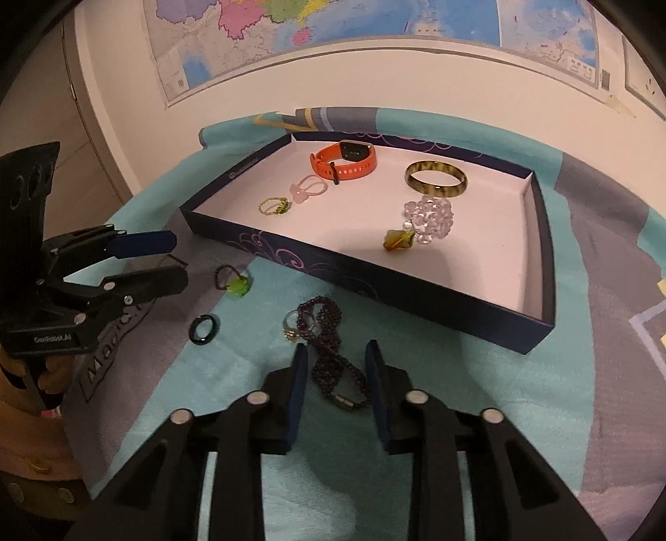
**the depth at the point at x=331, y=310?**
Approximately 148 mm

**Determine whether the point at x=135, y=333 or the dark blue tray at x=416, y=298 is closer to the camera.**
The dark blue tray at x=416, y=298

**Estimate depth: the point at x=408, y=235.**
Approximately 160 mm

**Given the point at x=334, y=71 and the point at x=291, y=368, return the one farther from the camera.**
The point at x=334, y=71

